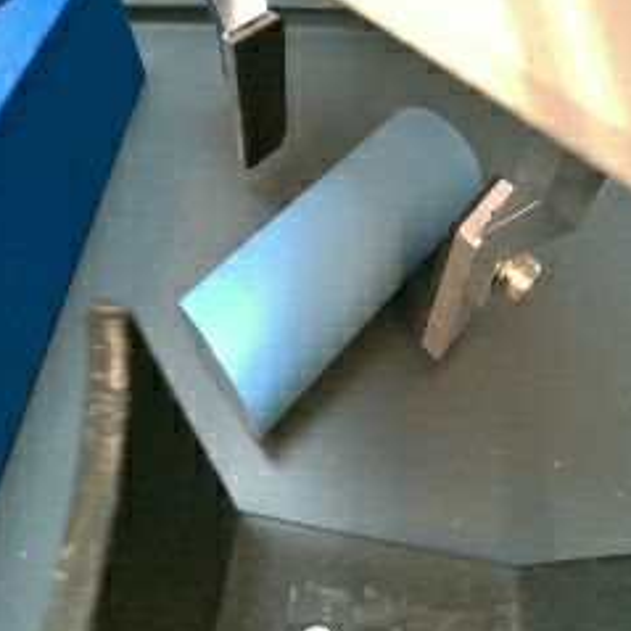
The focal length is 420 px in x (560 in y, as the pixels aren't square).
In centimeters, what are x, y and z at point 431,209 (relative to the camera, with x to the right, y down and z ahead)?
(3.8, -2.6, 13.5)

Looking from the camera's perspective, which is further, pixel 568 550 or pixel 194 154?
pixel 194 154

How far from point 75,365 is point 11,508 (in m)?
0.037

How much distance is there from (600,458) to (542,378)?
22 millimetres

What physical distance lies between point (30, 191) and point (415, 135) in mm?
133

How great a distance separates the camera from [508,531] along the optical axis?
109 mm

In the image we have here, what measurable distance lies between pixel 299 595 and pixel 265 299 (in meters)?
0.056

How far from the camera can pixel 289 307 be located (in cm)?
11.3

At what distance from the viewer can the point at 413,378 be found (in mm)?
132

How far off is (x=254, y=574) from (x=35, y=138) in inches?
5.21

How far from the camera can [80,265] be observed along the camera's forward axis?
16.4 cm

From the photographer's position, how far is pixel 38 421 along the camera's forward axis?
0.439ft

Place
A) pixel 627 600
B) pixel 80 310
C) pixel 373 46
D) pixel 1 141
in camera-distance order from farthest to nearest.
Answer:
pixel 373 46 → pixel 80 310 → pixel 1 141 → pixel 627 600

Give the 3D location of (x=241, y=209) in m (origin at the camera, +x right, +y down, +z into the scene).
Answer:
(-0.031, -0.033, 0.172)

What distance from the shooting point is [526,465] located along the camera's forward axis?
4.60 inches

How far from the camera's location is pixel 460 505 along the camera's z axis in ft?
0.371

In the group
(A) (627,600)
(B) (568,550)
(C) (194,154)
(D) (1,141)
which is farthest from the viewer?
(C) (194,154)

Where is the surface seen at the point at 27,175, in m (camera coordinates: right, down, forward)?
(-0.098, -0.036, 0.139)

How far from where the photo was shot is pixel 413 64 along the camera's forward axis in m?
0.213

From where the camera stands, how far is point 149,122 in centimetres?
20.6

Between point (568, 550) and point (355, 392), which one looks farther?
point (355, 392)

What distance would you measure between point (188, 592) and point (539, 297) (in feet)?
0.420

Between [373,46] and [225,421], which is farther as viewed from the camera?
[373,46]
